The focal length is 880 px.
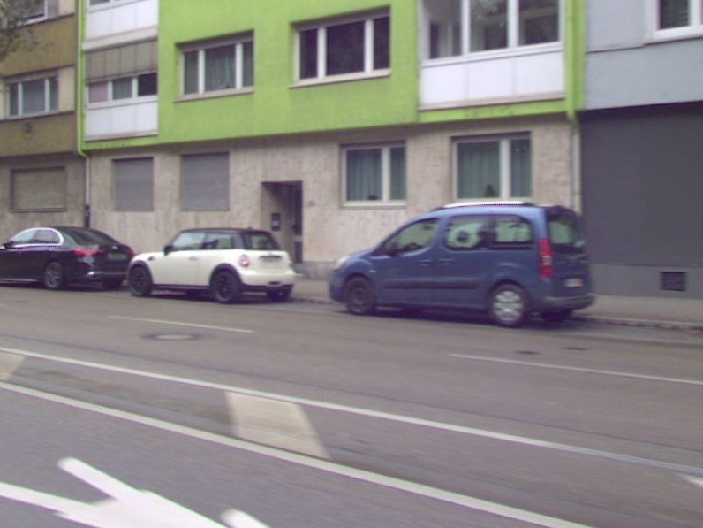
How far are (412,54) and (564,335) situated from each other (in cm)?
838

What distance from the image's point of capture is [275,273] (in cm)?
1688

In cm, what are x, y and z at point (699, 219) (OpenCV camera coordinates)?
(636, -79, 1626)

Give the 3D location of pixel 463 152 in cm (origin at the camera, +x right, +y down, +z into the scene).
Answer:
(242, -235, 1904)

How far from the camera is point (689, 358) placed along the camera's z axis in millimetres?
9930

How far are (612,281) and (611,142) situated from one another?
2535 mm

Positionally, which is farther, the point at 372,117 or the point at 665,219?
the point at 372,117

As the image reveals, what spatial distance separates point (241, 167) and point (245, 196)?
0.74 meters

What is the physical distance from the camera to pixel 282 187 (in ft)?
72.4

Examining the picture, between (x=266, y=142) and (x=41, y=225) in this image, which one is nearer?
(x=266, y=142)

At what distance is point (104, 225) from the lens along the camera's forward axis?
25.7 m

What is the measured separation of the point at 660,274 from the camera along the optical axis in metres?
16.2

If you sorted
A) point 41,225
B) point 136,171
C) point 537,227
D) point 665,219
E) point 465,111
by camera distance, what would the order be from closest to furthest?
1. point 537,227
2. point 665,219
3. point 465,111
4. point 136,171
5. point 41,225

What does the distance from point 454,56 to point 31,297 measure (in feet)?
35.2

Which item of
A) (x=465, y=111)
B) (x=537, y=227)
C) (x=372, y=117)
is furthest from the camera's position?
(x=372, y=117)

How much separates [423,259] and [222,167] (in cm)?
1057

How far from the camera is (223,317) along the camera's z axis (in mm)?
14593

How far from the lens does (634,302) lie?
16224 mm

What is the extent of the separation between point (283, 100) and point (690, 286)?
33.0 ft

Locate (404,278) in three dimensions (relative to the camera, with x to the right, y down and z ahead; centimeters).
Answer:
(84, 21, 1391)

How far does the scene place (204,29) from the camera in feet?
73.7

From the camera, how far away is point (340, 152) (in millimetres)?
20547

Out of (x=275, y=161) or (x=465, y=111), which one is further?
(x=275, y=161)
